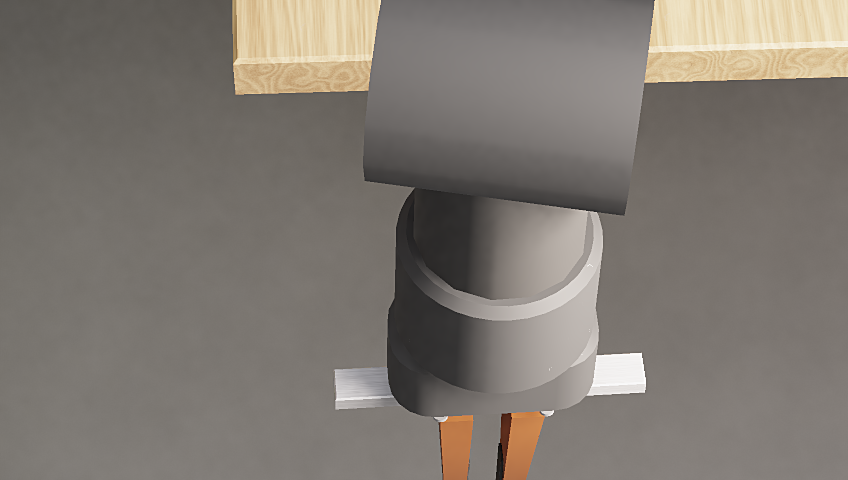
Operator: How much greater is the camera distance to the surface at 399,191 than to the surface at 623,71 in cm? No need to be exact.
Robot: About 119cm further away.
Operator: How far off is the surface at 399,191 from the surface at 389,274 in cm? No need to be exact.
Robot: It's about 6cm.
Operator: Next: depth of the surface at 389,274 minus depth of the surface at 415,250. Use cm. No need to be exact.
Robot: By about 107cm.
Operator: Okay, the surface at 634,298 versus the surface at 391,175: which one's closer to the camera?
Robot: The surface at 391,175 is closer to the camera.
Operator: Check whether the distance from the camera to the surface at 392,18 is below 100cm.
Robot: yes
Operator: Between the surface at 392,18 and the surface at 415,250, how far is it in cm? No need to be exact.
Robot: I'd say 10cm.
